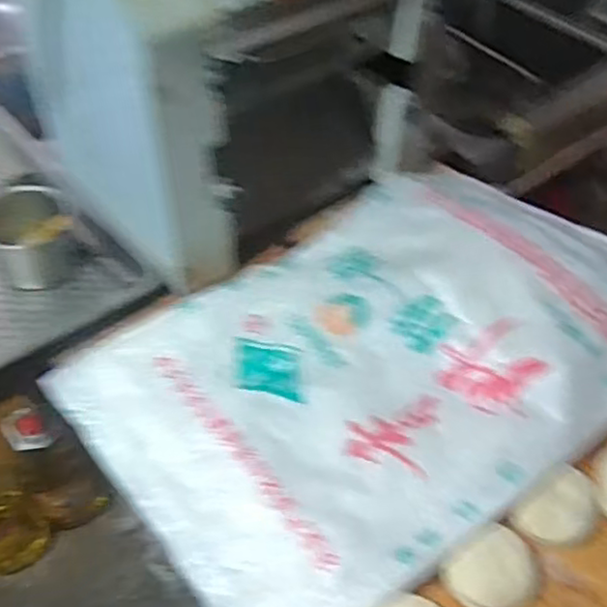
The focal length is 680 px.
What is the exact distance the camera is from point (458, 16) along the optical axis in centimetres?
186.2

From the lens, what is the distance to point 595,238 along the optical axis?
3.407 feet

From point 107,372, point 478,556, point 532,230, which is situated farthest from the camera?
point 532,230

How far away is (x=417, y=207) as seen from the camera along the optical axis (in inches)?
40.77

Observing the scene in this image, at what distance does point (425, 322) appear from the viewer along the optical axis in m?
0.90

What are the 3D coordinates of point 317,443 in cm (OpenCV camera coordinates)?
(1.7, 16.9, 79.5)

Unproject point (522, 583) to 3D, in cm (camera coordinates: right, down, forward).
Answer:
(23.3, 29.9, 69.0)

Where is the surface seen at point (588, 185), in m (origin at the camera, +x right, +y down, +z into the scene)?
(1.036, -0.414, 2.522)

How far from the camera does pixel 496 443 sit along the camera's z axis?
78.1cm

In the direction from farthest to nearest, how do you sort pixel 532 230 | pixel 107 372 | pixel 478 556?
pixel 532 230
pixel 107 372
pixel 478 556

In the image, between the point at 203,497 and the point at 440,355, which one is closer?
the point at 203,497

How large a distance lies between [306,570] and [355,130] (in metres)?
0.72

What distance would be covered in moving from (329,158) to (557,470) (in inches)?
24.28

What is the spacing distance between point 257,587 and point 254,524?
68 mm

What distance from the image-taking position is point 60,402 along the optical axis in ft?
2.81

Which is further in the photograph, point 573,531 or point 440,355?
point 440,355

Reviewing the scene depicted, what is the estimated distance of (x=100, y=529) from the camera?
1588mm

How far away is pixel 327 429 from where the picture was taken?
808mm

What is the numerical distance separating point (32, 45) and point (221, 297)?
0.44 m

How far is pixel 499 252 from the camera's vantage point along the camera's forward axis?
931 millimetres

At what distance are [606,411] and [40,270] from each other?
0.83m

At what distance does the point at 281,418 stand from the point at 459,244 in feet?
1.15

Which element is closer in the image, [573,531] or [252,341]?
[573,531]
